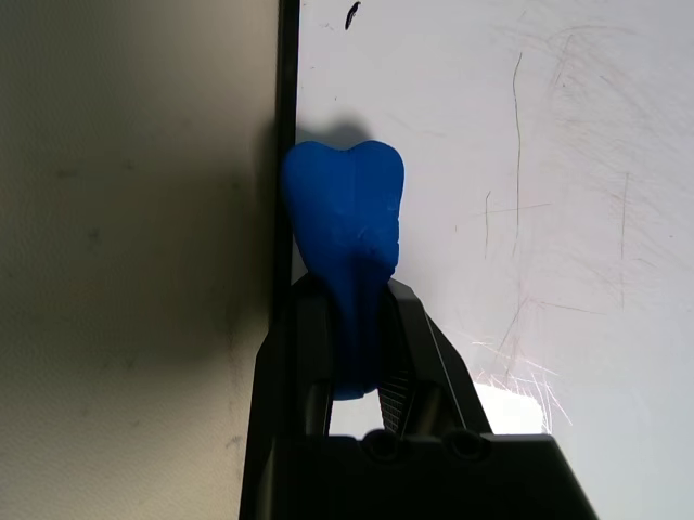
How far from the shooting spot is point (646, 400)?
6.45 inches

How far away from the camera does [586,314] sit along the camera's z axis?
0.156 metres

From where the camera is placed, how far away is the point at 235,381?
5.60 inches

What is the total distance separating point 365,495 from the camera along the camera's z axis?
56mm

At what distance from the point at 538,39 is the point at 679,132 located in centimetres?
6.2

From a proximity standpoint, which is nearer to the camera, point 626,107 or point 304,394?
point 304,394

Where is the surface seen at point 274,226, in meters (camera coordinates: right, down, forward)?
(-0.022, -0.011, 0.142)

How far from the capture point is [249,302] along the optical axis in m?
0.140

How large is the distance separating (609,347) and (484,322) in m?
0.052

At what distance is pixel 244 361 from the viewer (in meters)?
0.143

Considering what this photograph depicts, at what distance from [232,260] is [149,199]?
0.099 ft

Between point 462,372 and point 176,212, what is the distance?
0.092 metres

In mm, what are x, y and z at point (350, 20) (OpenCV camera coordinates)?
(3, -76, 135)

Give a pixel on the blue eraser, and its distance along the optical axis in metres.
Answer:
(347, 233), 0.121 metres

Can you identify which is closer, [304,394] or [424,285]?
[304,394]

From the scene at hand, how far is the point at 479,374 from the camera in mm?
154

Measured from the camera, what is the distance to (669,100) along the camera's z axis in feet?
0.486
